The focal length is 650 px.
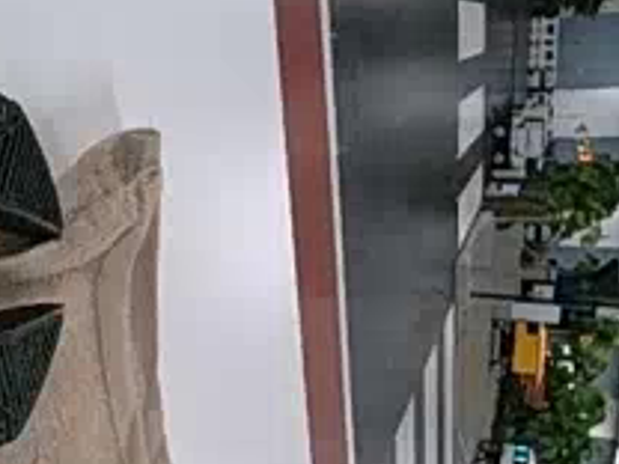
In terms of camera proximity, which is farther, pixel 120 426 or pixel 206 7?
pixel 206 7

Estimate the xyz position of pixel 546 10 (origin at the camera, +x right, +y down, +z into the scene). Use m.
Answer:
(4.837, -4.542, 13.717)

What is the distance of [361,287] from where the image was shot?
367.4 cm

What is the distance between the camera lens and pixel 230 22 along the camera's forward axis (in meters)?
0.378

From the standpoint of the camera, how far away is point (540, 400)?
10006mm

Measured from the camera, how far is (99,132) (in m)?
0.281

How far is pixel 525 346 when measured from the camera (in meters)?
9.192

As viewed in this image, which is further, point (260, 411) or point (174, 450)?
point (260, 411)

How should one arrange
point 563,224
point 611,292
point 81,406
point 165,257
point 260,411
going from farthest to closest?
point 563,224, point 611,292, point 260,411, point 165,257, point 81,406

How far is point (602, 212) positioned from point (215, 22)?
9.125 meters

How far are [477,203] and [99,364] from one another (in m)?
8.048

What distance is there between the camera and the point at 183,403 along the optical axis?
342 mm

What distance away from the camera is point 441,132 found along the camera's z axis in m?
5.652

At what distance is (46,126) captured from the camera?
0.253 metres

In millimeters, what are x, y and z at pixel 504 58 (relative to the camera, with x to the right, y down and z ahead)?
(2865, -2564, 9820)

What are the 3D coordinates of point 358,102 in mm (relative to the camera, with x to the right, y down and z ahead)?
(253, -678, 3461)

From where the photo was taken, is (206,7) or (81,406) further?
(206,7)

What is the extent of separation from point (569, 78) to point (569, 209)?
21.227 feet

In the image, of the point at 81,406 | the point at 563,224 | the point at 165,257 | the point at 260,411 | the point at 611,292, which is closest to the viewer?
the point at 81,406

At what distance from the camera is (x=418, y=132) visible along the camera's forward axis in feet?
15.656

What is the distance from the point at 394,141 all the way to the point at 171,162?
394.6 cm

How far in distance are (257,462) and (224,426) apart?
2.39 inches

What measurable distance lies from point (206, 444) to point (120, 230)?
153mm
